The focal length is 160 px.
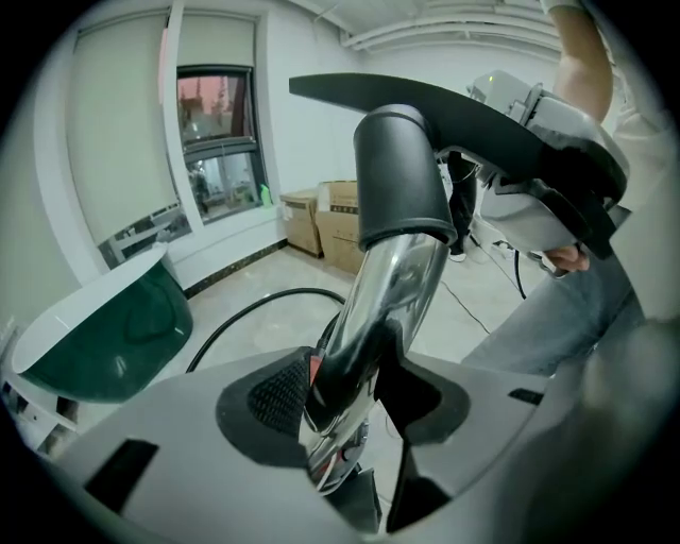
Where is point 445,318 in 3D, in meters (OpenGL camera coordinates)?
(0.618, -0.297, -0.840)

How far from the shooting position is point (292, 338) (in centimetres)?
79.2

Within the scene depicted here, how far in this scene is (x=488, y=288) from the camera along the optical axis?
991 millimetres

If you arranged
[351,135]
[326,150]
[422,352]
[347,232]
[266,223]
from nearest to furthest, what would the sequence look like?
[422,352] → [347,232] → [266,223] → [326,150] → [351,135]

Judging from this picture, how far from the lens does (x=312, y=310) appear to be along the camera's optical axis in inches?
37.26

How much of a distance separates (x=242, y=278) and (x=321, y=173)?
138.3cm

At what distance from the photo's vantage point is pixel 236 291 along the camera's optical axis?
1.090m

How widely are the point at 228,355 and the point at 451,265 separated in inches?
68.10

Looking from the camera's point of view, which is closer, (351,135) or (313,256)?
(313,256)

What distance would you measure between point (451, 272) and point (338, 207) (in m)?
1.031

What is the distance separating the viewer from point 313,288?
1.087 meters

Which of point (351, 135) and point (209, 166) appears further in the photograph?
point (351, 135)

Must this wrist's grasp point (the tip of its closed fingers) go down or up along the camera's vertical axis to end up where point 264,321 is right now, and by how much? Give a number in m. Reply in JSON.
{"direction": "down", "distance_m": 0.264}

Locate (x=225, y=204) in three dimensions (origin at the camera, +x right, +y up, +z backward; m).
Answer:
(-1.108, 0.611, -1.271)

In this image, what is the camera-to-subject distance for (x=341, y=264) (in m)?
1.230

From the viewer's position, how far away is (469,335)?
2.381 feet

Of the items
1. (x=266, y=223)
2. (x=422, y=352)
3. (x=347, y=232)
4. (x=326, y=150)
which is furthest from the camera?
(x=326, y=150)

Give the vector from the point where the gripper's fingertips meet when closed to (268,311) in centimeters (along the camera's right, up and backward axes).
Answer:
(-47.3, -21.9, -82.8)

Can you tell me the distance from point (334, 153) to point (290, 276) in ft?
5.103

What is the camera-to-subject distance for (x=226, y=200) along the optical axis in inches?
49.77

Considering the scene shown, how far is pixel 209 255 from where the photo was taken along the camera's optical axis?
1.084 metres

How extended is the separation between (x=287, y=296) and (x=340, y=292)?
36.1 cm

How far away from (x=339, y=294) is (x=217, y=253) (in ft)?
3.479

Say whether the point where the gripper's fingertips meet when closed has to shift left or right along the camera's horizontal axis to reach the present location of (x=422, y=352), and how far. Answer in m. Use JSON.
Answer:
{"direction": "right", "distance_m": 0.387}

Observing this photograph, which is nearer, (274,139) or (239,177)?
(274,139)

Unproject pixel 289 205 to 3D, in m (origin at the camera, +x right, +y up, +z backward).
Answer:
(-0.447, 0.535, -1.271)

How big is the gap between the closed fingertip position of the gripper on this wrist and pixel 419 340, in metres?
0.814
